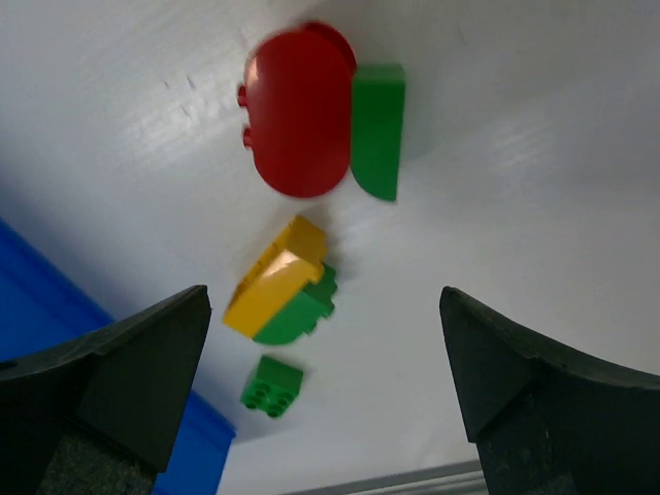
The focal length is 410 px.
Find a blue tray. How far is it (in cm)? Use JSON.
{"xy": [46, 311], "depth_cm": 22.9}
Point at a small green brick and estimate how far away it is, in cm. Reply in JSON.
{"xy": [271, 389], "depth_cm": 26.2}
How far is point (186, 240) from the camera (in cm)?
22.3
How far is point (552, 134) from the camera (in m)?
0.174
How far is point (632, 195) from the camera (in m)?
0.187
